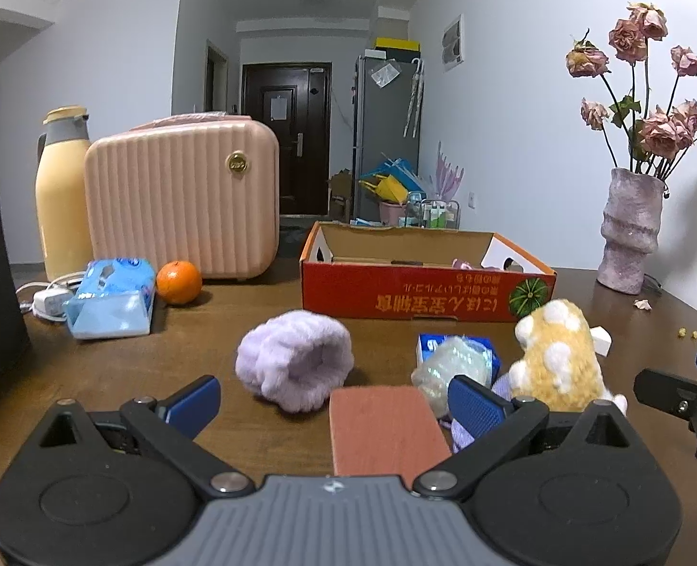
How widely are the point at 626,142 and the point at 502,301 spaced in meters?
0.776

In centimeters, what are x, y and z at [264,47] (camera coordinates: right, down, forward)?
(-106.9, -310.0, 384.5)

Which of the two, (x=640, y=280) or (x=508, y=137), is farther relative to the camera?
(x=508, y=137)

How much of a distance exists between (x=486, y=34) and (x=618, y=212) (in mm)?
1504

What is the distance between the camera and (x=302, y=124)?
14.195ft

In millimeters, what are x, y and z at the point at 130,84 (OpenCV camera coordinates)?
(-1650, -1539, 2050)

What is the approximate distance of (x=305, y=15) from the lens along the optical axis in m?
3.446

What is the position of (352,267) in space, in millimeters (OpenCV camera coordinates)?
(5, -18, 398)

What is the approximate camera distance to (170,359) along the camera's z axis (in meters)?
0.320

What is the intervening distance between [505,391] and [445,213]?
182.6cm

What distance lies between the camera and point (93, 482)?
4.6cm

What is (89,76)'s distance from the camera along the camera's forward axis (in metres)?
1.948

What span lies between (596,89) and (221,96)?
148.13 inches

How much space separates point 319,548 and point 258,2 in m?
4.438

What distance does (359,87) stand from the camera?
8.780 feet

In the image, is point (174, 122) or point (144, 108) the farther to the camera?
point (144, 108)

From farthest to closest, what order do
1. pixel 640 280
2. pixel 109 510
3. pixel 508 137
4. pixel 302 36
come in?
pixel 302 36 → pixel 508 137 → pixel 640 280 → pixel 109 510

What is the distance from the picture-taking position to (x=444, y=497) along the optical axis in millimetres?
55

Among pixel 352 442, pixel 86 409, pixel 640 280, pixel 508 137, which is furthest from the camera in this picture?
pixel 508 137

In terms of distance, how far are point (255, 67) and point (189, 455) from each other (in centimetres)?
499.0

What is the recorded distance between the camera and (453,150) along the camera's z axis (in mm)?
2112

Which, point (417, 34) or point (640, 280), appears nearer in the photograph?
point (640, 280)

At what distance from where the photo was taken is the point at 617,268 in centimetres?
55.8
